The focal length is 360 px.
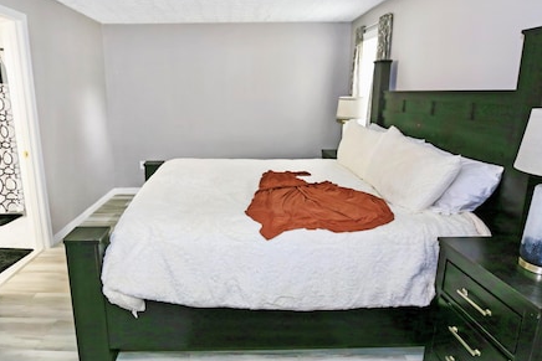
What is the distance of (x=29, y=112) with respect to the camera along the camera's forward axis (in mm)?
2921

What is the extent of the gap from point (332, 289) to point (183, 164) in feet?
6.66

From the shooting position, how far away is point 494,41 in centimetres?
226

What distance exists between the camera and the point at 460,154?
249cm

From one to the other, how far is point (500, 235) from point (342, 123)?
3.12 m

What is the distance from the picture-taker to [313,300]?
1.89m

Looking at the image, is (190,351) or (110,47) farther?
(110,47)

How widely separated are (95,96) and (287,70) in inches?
102

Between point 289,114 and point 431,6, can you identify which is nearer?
point 431,6

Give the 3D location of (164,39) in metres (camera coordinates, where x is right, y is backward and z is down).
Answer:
(-1.45, -4.68, -1.92)

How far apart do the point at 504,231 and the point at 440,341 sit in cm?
69

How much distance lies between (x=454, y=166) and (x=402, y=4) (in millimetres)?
1955

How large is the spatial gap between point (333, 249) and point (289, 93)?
11.4 ft

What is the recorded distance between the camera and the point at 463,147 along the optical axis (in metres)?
2.47

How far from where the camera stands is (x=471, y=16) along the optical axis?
2447mm

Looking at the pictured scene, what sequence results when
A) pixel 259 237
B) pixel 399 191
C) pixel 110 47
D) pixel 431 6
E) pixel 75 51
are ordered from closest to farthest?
1. pixel 259 237
2. pixel 399 191
3. pixel 431 6
4. pixel 75 51
5. pixel 110 47

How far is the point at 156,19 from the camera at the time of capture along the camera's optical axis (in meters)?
4.28

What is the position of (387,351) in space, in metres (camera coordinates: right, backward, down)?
(0.67, -2.17, 1.01)

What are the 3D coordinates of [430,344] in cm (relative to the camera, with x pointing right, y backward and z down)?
(85, -203, 89)

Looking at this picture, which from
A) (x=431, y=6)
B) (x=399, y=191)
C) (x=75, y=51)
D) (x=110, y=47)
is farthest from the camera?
(x=110, y=47)

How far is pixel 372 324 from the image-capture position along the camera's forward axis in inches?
80.1

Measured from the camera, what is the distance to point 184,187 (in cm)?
263

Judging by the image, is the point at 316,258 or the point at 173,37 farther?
the point at 173,37
